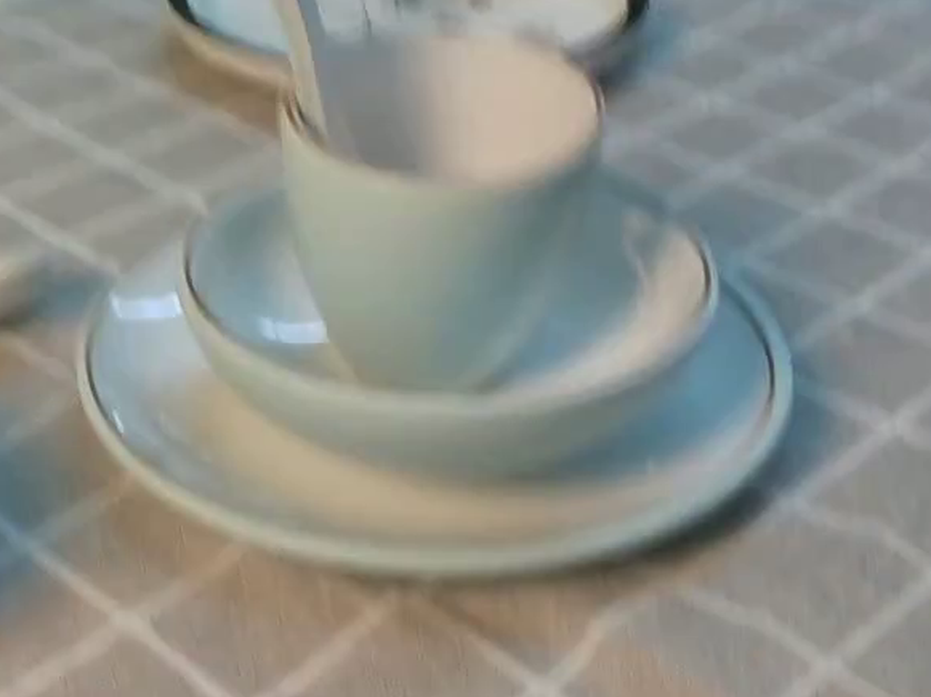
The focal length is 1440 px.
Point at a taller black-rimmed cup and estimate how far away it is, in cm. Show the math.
Pixel: (436, 217)
Endpoints: (290, 213), (580, 213)
Apparent span = 580 - 290 = 290 px
Actual span ≈ 6.6 cm
Distance = focal length × actual span / apparent span = 1440 × 6.6 / 290 = 32.8 cm
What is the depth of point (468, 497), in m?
0.343
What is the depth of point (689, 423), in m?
0.360
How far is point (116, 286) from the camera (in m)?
0.402
